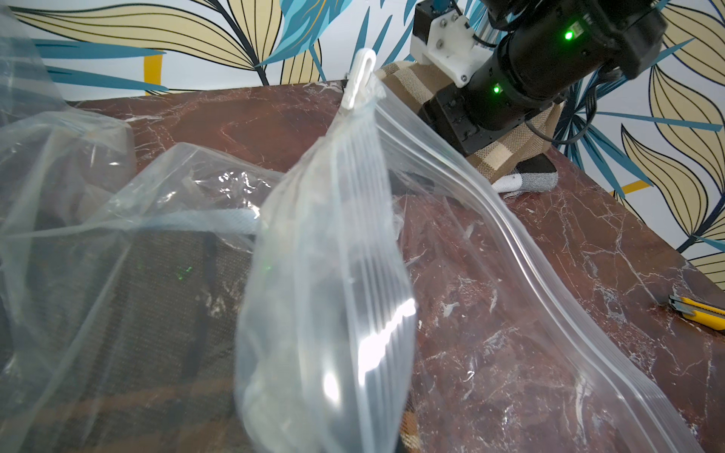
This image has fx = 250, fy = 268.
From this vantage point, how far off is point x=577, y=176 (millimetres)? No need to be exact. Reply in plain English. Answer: 491 mm from the camera.
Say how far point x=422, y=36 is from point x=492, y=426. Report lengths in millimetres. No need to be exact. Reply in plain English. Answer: 352 mm
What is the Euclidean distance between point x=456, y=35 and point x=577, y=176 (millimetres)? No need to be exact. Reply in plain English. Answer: Estimated: 417 mm.
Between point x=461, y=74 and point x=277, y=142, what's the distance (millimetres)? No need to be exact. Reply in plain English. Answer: Looks like 232 mm.
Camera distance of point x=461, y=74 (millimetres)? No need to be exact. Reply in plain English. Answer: Depth: 243 mm.
